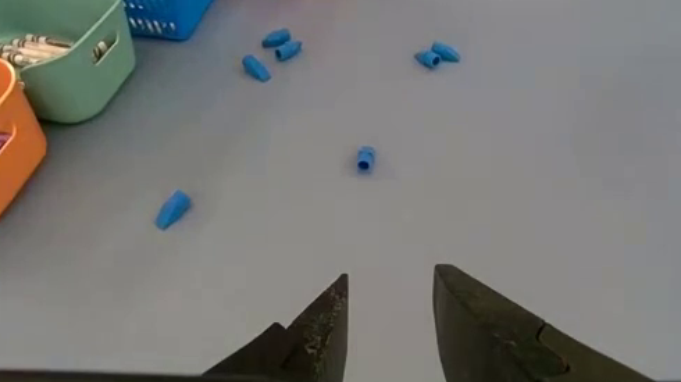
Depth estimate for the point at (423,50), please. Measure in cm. roughly 38.0 cm
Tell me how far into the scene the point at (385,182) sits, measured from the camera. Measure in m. roughly 0.295 m
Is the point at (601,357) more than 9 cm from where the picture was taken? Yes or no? no
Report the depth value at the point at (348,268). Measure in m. roughly 0.256 m
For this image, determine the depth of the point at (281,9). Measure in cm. roughly 41.5 cm
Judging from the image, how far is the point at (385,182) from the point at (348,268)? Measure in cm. roughly 6.8 cm
